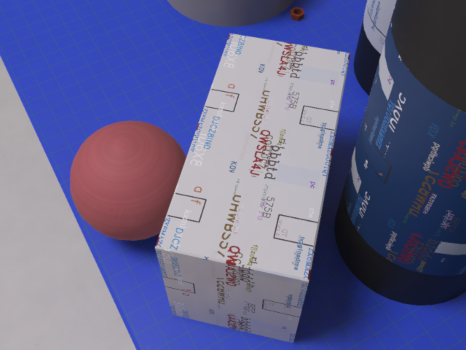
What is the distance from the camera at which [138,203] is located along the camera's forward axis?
297 mm

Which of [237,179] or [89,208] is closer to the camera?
[237,179]

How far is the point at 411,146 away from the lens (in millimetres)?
226

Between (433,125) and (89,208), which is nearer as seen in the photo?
(433,125)

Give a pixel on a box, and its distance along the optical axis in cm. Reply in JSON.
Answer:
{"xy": [254, 188], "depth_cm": 26.6}

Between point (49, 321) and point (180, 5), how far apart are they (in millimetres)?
848

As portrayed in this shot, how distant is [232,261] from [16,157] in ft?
3.924

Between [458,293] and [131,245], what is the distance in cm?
18.5

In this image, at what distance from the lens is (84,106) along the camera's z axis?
40.1 cm

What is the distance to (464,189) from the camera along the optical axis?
0.225 meters

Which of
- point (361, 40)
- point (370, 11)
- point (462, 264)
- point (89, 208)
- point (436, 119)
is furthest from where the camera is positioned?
point (361, 40)

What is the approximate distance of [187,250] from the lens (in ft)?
0.817

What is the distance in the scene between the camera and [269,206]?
261 millimetres

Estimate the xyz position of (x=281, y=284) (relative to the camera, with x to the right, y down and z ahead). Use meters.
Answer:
(0.021, 0.047, 0.251)

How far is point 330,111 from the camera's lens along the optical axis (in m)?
0.291

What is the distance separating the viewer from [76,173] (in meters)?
0.305

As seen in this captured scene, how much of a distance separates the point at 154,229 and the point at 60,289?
3.007 ft

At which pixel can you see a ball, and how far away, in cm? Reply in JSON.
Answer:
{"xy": [127, 179], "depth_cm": 29.4}

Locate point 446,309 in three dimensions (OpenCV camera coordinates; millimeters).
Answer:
(117, 73, 319)
